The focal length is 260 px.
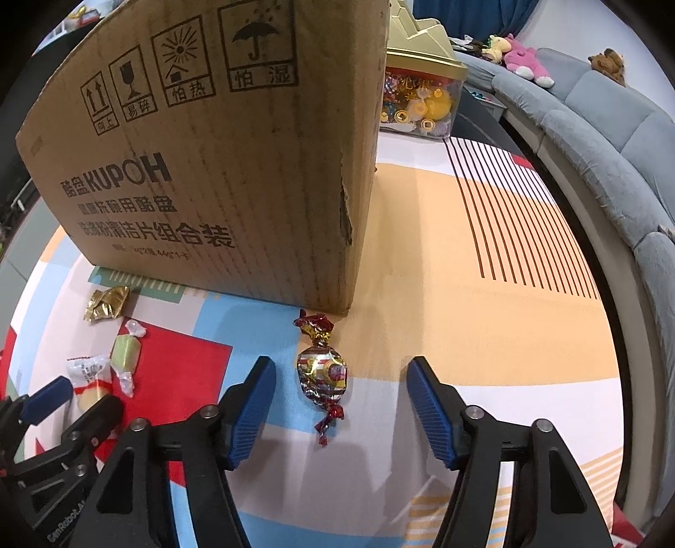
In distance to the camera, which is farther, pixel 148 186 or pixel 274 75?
pixel 148 186

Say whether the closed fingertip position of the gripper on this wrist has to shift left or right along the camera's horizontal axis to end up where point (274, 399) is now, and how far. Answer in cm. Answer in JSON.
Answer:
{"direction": "left", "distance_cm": 3.3}

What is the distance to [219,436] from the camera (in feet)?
0.21

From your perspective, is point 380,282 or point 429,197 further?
point 429,197

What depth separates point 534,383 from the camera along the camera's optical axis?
0.368 ft

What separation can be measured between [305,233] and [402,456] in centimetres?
10.4

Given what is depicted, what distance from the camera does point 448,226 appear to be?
0.17 m

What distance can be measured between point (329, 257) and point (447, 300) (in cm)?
8.4

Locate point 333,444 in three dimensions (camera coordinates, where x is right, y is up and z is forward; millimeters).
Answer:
(-4, -69, 103)

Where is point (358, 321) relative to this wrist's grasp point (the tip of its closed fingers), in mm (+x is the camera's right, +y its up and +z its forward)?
(8, 21, 5)

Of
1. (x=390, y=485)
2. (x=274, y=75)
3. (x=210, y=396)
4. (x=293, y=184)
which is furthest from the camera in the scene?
(x=210, y=396)

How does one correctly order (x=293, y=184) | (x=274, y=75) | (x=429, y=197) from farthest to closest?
(x=429, y=197) → (x=293, y=184) → (x=274, y=75)

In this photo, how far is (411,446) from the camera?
0.10m

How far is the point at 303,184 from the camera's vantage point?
0.216 feet

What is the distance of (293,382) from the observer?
0.12m

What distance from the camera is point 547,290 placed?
0.14 m

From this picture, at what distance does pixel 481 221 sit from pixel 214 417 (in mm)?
207

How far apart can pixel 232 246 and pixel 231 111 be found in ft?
0.19

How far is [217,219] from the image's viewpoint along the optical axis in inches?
3.28

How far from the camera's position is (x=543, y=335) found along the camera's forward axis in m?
0.13

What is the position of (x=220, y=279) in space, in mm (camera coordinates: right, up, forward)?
(-61, 6, 122)

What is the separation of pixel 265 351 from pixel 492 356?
0.12m

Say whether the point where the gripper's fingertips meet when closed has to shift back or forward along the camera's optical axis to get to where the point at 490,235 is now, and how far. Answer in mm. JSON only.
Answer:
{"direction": "forward", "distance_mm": 40}

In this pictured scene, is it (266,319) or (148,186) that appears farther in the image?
(266,319)

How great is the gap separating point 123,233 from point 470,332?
198 mm

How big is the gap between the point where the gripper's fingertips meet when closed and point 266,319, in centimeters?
4.6

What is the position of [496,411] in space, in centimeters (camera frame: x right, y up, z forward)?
(8.0, -6.3, 10.7)
